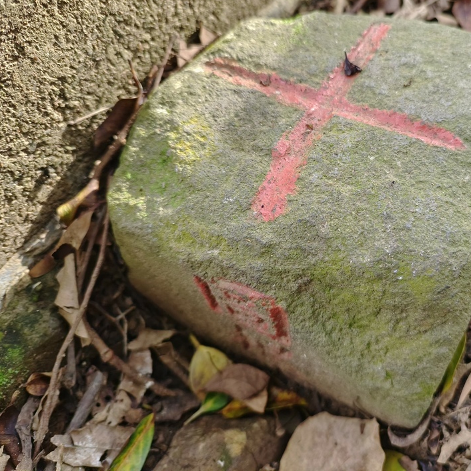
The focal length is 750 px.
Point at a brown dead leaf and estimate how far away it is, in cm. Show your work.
Pixel: (70, 297)
Endpoints: (64, 258), (82, 345)
Span in the image = √((82 − 64)² + (345 − 258)²) = 89 px
Physical span ≈ 5.1 cm
Depth = focal length × physical span / span in the image = 750 × 5.1 / 89 = 43.0 cm
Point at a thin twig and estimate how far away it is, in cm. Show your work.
Pixel: (67, 340)
Endpoints: (37, 457), (106, 211)
Span in the image = √((106 − 37)² + (457 − 211)²) = 255 px
Physical span ≈ 14.3 cm
Depth = focal length × physical span / span in the image = 750 × 14.3 / 255 = 42.1 cm
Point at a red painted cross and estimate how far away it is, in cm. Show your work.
Pixel: (319, 117)
Endpoints: (272, 149), (444, 129)
Span in the image = √((444 − 272)² + (149 − 129)²) = 173 px
Physical span ≈ 9.5 cm
Depth = focal length × physical span / span in the image = 750 × 9.5 / 173 = 41.2 cm
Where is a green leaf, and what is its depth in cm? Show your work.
Pixel: (205, 366)
Endpoints: (197, 396), (210, 347)
Span in the image = √((210 − 197)² + (396 − 347)²) = 51 px
Physical span ≈ 3.0 cm
Depth = focal length × physical span / span in the image = 750 × 3.0 / 51 = 44.1 cm
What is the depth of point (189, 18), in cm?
47.6
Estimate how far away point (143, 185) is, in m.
0.401
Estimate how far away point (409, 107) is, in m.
0.411
